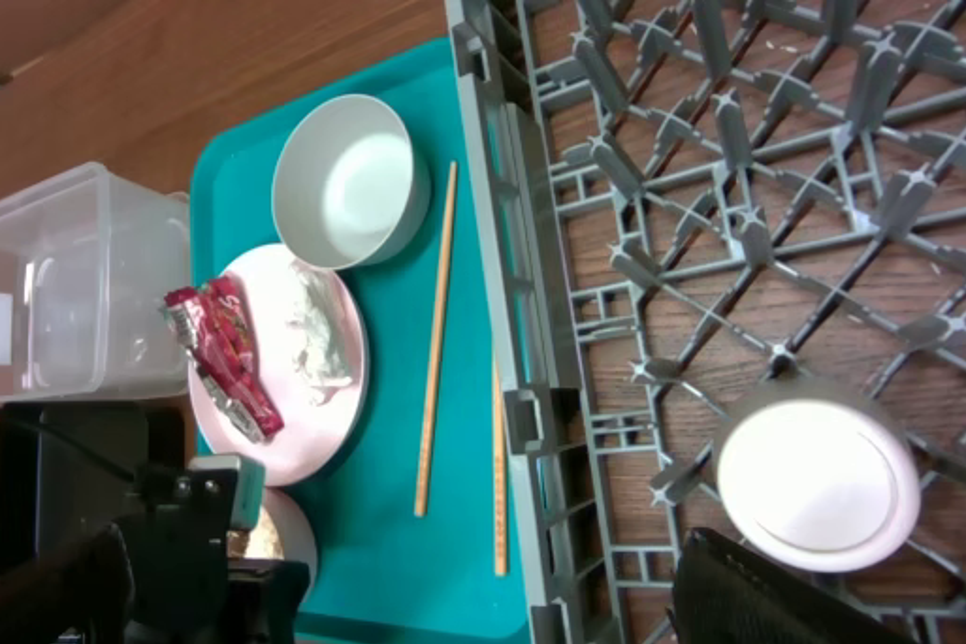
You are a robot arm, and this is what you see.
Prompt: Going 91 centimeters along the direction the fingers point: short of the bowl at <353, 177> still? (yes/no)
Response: No

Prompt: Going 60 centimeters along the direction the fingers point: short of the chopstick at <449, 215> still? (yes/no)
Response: No

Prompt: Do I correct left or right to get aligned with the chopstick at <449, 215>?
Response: From what I can see, right.

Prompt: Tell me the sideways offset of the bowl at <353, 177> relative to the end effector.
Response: For the bowl at <353, 177>: 37 millimeters to the left.

